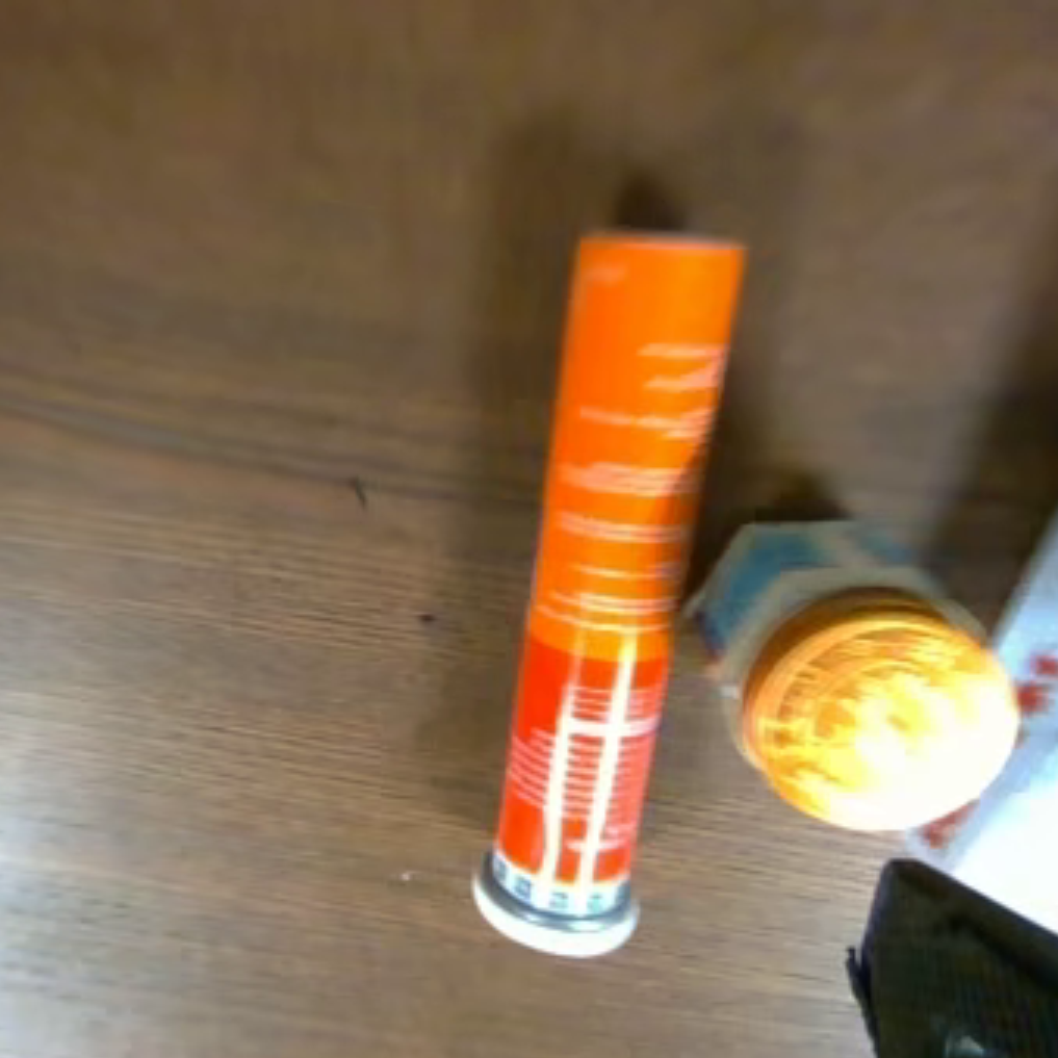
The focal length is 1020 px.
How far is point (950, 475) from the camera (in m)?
0.190
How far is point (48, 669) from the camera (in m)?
0.225
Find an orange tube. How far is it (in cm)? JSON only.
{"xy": [653, 285], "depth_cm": 15.7}
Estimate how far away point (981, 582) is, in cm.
19.6
